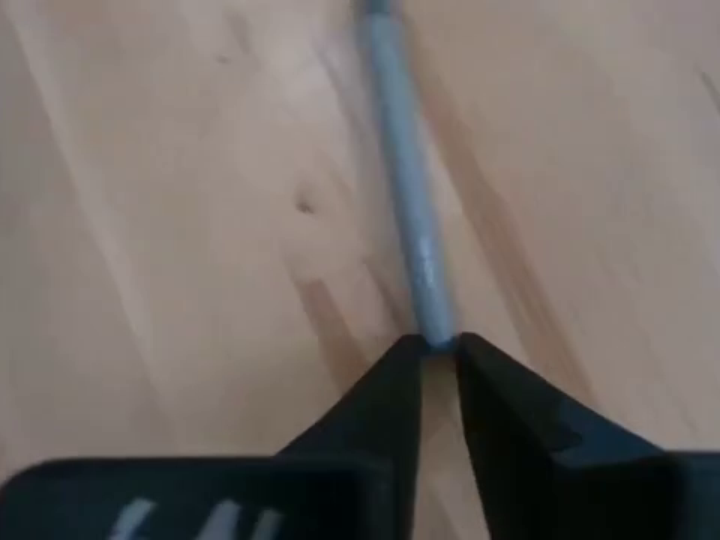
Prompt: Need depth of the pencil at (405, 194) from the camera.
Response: 11.1 centimetres.

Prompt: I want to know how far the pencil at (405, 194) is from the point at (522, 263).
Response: 3.1 centimetres.

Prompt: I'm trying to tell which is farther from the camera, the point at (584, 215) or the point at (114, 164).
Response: The point at (114, 164).

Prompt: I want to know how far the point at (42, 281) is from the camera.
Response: 13.4 centimetres.

